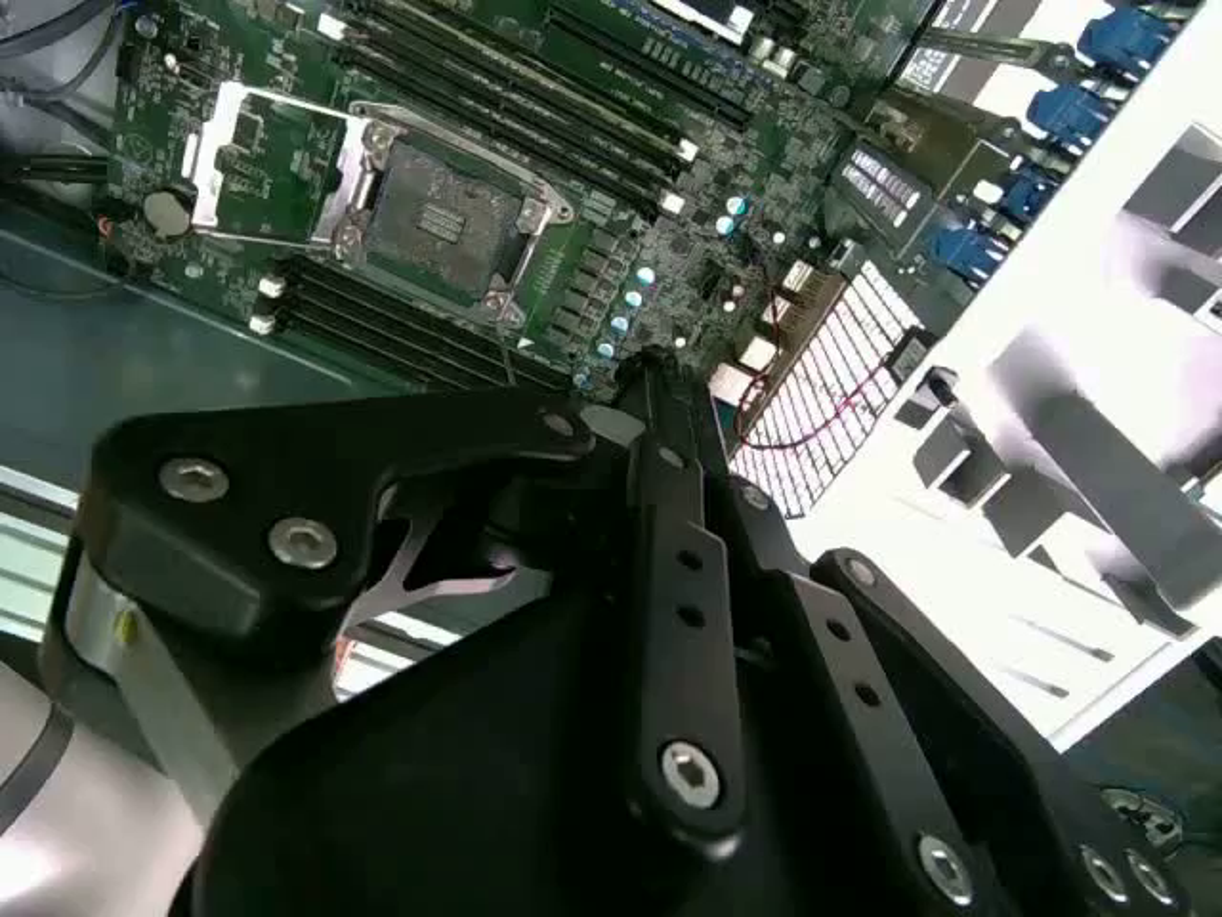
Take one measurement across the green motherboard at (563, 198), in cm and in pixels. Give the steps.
Actual span ~ 31.5 cm
Opposite edges: (115, 198), (820, 198)
Span in pixels = 820 - 115 = 705 px
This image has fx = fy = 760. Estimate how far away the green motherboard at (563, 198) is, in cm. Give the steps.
Distance from the camera = focal length * actual span / span in pixels = 760 * 31.5 / 705 = 34.0 cm
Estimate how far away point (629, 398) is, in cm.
15.6
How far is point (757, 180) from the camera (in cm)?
32.4
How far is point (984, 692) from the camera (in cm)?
10.2
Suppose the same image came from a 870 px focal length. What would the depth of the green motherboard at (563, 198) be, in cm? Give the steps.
Distance from the camera = focal length * actual span / span in pixels = 870 * 31.5 / 705 = 38.9 cm
